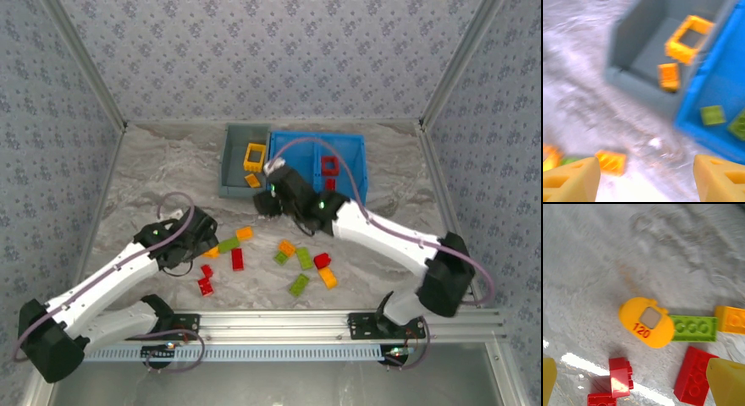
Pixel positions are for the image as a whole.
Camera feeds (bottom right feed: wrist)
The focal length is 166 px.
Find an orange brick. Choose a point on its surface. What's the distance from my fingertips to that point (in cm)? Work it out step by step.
Where the fingertips would meet: at (631, 367), depth ≈ 9.3 cm
Orange brick: at (737, 320), depth ≈ 19.9 cm
Ahead = object depth − fingertip depth = 19.9 − 9.3 = 10.6 cm
Right of the fingertips ≈ 13.1 cm
Down from the fingertips ≈ -1.6 cm
Distance = √(ahead² + right² + down²) = √(10.6² + 13.1² + (-1.6)²) = 16.9 cm
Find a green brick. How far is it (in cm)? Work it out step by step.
Pixel: (693, 328)
Edge pixels: (693, 341), (694, 316)
Span in pixels = √((694 − 693)² + (341 − 316)²) = 25 px
Actual span ≈ 3.2 cm
Distance from the camera = focal length × actual span / span in pixels = 166 × 3.2 / 25 = 21.2 cm
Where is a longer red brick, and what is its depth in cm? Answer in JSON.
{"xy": [695, 375], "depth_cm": 19.3}
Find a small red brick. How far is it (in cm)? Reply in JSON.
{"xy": [620, 374], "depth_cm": 17.0}
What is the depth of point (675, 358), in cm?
21.2
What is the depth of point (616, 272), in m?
0.20
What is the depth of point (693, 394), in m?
0.19
